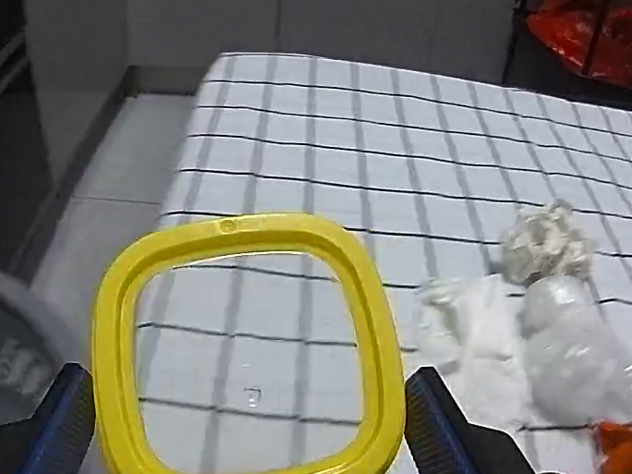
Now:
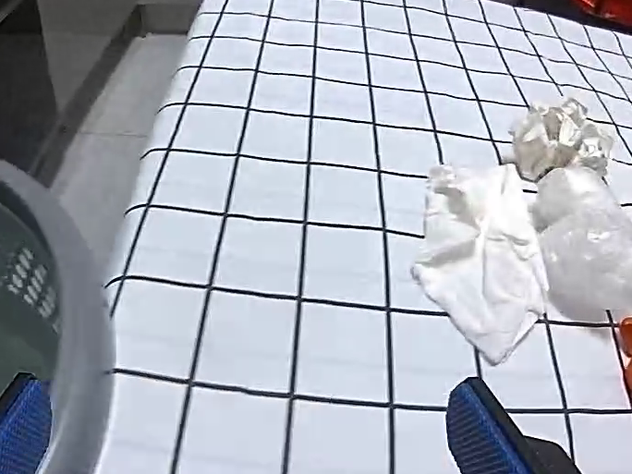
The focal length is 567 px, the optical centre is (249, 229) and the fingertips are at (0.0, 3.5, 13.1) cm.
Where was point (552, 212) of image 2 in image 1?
[535, 322]
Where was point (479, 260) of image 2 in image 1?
[465, 376]
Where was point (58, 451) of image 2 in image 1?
out of view
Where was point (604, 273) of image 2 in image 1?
[582, 387]
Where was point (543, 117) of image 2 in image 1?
[530, 225]
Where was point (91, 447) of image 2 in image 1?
out of view
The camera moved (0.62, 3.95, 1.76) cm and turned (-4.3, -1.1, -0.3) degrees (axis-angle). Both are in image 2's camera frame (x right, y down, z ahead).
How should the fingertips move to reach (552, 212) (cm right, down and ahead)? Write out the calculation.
Match in image 1: (535, 322)
Lens distortion: too large to triangulate
Depth ≈ 26.3 cm
Right of the camera ≈ 15.6 cm
Down from the camera ≈ -0.9 cm
Offset = (right, down, depth) - fingertips = (15.6, -0.9, 26.3) - (0.0, 3.5, 13.1) = (15.6, -4.4, 13.2) cm
Between the fingers? no
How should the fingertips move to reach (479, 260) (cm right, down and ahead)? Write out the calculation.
Match in image 1: (465, 376)
Lens distortion: too large to triangulate
Depth ≈ 24.5 cm
Right of the camera ≈ 10.6 cm
Down from the camera ≈ 1.4 cm
Offset = (right, down, depth) - fingertips = (10.6, 1.4, 24.5) - (0.0, 3.5, 13.1) = (10.6, -2.1, 11.4) cm
Between the fingers? no
